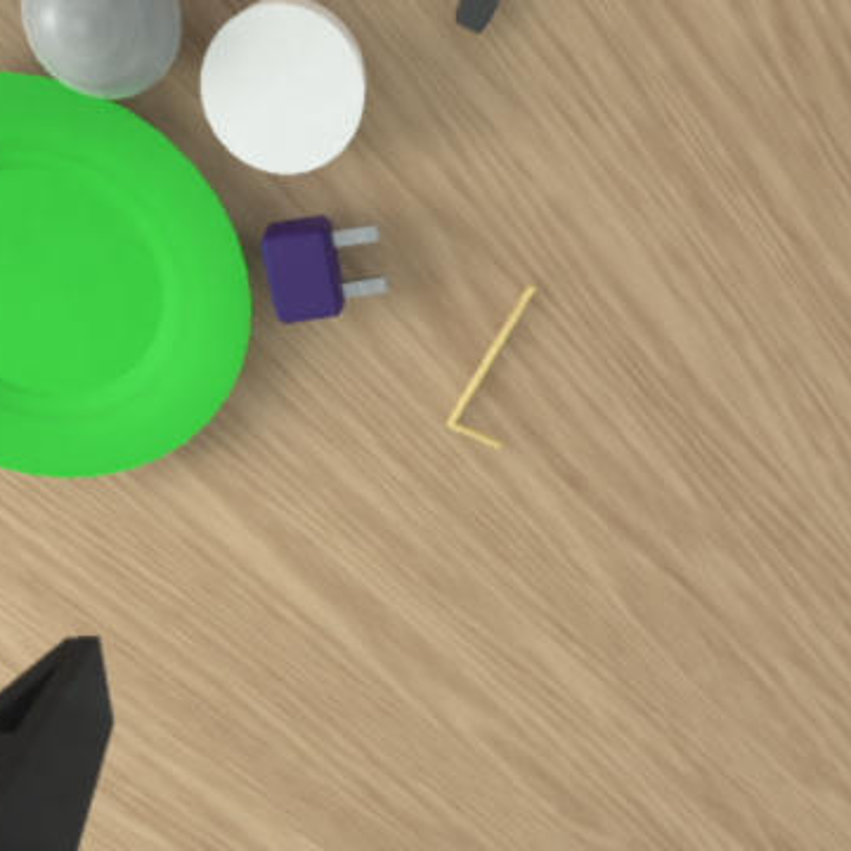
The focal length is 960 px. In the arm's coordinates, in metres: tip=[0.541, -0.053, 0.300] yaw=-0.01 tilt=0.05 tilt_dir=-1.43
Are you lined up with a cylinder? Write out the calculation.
Cylinder: pixel (284, 86)
Going straight down, the gripper lands at: (412, 108)
Offset right in the image ~ -0.046 m
Offset up in the image ~ 0.014 m
Image right, in the arm's axes = (cos(yaw), sin(yaw)) = (cos(-0.01), sin(-0.01)) = (1.000, -0.010)
Image up, in the arm's axes = (-sin(yaw), cos(yaw)) = (0.010, 1.000)
Move = offset right * image right + offset up * image up = -0.046 * (1.000, -0.010) + 0.014 * (0.010, 1.000) = (-0.046, 0.014) m
Target = tip + move = (0.541, -0.053) + (-0.046, 0.014) = (0.495, -0.039) m
Length of the move = sqrt((-0.046)**2 + 0.014**2) = 0.048 m
Lined up (within 0.02 m)? 0.048 >= 0.02, so no
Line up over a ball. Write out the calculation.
Ball: pixel (105, 43)
Going straight down, the gripper lands at: (412, 108)
Offset right in the image ~ -0.102 m
Offset up in the image ~ 0.030 m
Image right, in the arm's axes = (cos(yaw), sin(yaw)) = (cos(-0.01), sin(-0.01)) = (1.000, -0.010)
Image up, in the arm's axes = (-sin(yaw), cos(yaw)) = (0.010, 1.000)
Move = offset right * image right + offset up * image up = -0.102 * (1.000, -0.010) + 0.030 * (0.010, 1.000) = (-0.102, 0.031) m
Target = tip + move = (0.541, -0.053) + (-0.102, 0.031) = (0.439, -0.022) m
Length of the move = sqrt((-0.102)**2 + 0.031**2) = 0.107 m
Lined up before the move (within 0.02 m)? 0.107 >= 0.02, so no
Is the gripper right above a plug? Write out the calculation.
Plug: pixel (313, 268)
Going straight down, the gripper lands at: (412, 108)
Offset right in the image ~ -0.039 m
Offset up in the image ~ -0.056 m
Image right, in the arm's axes = (cos(yaw), sin(yaw)) = (cos(-0.01), sin(-0.01)) = (1.000, -0.010)
Image up, in the arm's axes = (-sin(yaw), cos(yaw)) = (0.010, 1.000)
Move = offset right * image right + offset up * image up = -0.039 * (1.000, -0.010) + (-0.056) * (0.010, 1.000) = (-0.040, -0.056) m
Target = tip + move = (0.541, -0.053) + (-0.040, -0.056) = (0.501, -0.109) m
Length of the move = sqrt((-0.040)**2 + (-0.056)**2) = 0.069 m
Lined up (within 0.02 m)? 0.069 >= 0.02, so no
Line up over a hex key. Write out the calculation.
Hex key: pixel (483, 369)
Going straight down, the gripper lands at: (412, 108)
Offset right in the image ~ 0.032 m
Offset up in the image ~ -0.112 m
Image right, in the arm's axes = (cos(yaw), sin(yaw)) = (cos(-0.01), sin(-0.01)) = (1.000, -0.010)
Image up, in the arm's axes = (-sin(yaw), cos(yaw)) = (0.010, 1.000)
Move = offset right * image right + offset up * image up = 0.032 * (1.000, -0.010) + (-0.112) * (0.010, 1.000) = (0.031, -0.112) m
Target = tip + move = (0.541, -0.053) + (0.031, -0.112) = (0.572, -0.165) m
Length of the move = sqrt(0.031**2 + (-0.112)**2) = 0.116 m
Lined up before the move (within 0.02 m)? 0.116 >= 0.02, so no
